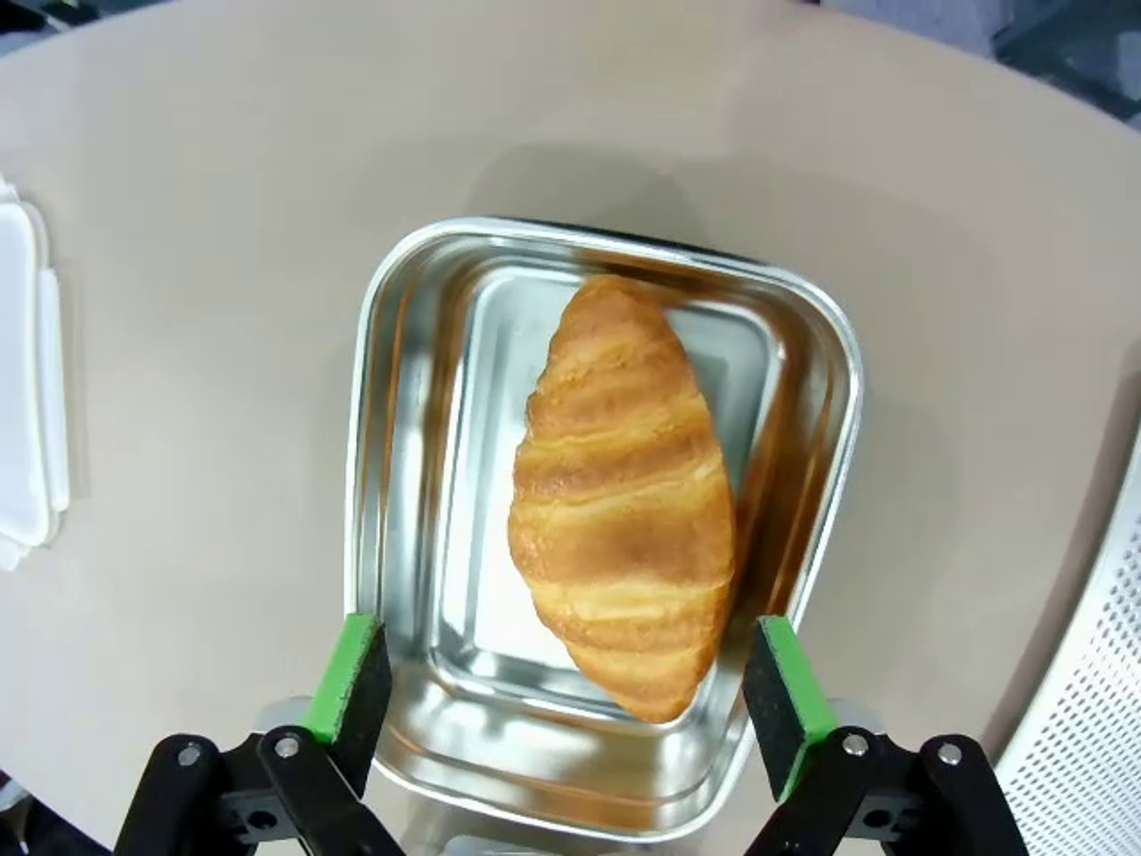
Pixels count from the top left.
(1) Could you tell me whether the tray located at x=496, y=730 would fit into a gap 9 cm wide? (Y/N)
Solution: N
(2) The golden croissant-shaped bread less wide than 4 cm? (Y/N)
Solution: N
(3) distance the tray located at x=496, y=730 and the golden croissant-shaped bread located at x=619, y=526
Measure in cm. Leave out the unit.
Solution: 11.0
(4) Range to the golden croissant-shaped bread? Measure in cm. Leave out the unit.
Solution: 17.2
